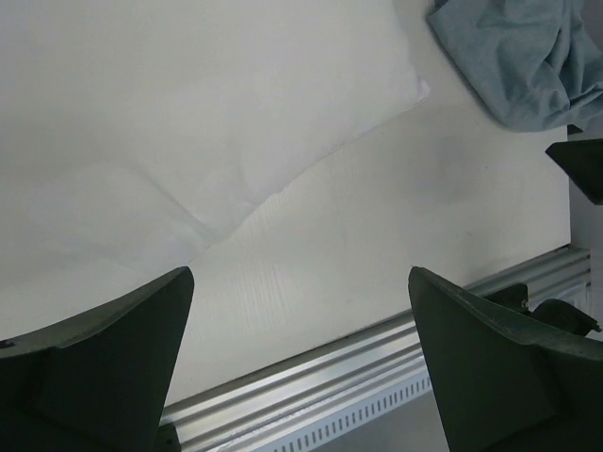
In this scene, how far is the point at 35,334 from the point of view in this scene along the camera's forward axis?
0.269ft

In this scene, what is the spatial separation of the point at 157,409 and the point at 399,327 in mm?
475

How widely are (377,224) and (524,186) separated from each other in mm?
307

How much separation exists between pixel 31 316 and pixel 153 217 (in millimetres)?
144

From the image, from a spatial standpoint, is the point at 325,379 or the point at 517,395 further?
the point at 325,379

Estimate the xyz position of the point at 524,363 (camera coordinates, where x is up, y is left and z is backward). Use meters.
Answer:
(-0.026, -0.045, -0.072)

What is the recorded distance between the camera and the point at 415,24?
49.0 centimetres

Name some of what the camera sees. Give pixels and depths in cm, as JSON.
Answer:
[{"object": "metal rail", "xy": [377, 372], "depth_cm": 53.6}]

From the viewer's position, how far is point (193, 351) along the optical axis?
42.4cm

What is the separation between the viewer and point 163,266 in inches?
15.64

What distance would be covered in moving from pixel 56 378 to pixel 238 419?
0.435 metres

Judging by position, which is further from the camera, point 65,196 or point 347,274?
point 347,274

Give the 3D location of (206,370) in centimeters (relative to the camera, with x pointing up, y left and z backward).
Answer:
(-16.1, 10.5, -43.2)

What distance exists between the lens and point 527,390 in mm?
72

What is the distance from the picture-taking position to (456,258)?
0.575 meters

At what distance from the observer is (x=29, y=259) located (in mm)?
346

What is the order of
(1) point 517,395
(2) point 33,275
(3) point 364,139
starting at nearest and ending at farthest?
(1) point 517,395
(2) point 33,275
(3) point 364,139

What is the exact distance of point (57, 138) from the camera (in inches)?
13.33
